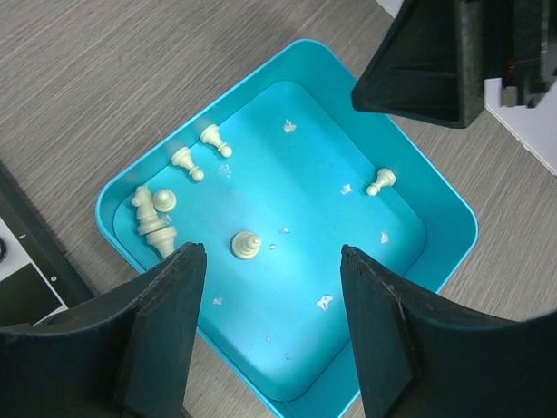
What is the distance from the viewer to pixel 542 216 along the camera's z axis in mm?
335

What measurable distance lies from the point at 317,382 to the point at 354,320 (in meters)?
0.149

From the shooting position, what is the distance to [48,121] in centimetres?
23.9

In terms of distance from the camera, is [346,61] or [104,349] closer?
[104,349]

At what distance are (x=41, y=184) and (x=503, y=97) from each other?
0.875ft

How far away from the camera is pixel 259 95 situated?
28.0 centimetres

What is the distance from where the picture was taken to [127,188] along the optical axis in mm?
222

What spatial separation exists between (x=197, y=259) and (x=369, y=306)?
0.066 meters

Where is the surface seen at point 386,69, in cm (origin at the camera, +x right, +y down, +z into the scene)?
(5.8, -7.5, 19.0)

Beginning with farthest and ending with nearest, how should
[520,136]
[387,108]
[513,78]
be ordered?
[520,136]
[387,108]
[513,78]

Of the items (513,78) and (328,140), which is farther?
(328,140)

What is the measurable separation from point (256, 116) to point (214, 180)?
0.201 feet

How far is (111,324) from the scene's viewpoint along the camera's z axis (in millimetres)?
68

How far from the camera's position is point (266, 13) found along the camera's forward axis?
29.6cm

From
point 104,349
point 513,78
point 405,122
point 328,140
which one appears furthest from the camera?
point 405,122

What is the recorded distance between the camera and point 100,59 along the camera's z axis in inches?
10.04

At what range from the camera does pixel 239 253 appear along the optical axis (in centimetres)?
24.9

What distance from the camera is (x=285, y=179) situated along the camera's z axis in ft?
0.897

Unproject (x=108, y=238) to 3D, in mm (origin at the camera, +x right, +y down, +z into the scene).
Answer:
(-88, 15, 184)

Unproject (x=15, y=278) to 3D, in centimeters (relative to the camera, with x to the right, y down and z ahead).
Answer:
(-15.2, 4.0, 20.5)

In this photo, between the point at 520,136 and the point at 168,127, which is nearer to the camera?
the point at 168,127

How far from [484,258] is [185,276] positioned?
0.288 metres

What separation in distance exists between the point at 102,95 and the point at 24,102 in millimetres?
49
